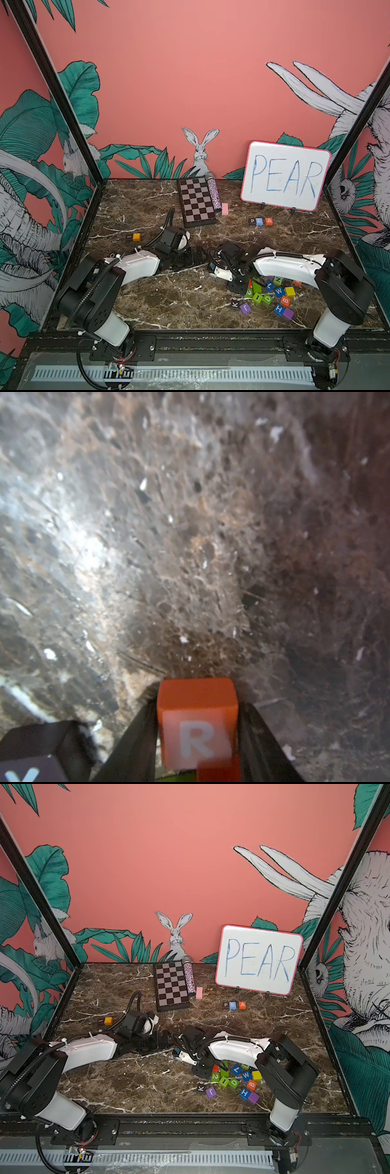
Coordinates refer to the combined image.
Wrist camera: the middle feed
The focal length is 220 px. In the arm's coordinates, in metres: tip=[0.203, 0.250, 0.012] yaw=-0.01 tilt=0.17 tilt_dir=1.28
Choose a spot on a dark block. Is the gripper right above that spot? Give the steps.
Dark block: at (34, 750)
Spot straight below the gripper: (195, 716)
Gap right in the image ≈ -0.065 m
Gap up in the image ≈ -0.005 m
Image right, in the arm's axes = (cos(yaw), sin(yaw)) = (cos(-0.01), sin(-0.01)) = (1.000, -0.010)
Image up, in the arm's axes = (-sin(yaw), cos(yaw)) = (0.010, 1.000)
Move = gap right × image right + gap up × image up = -0.065 × (1.000, -0.010) + (-0.005) × (0.010, 1.000) = (-0.065, -0.004) m
New position = tip + move = (0.203, 0.250) + (-0.065, -0.004) = (0.138, 0.246) m
Distance to move = √((-0.065)² + (-0.004)²) = 0.065 m
Lined up (within 0.02 m)? 0.065 ≥ 0.02, so no
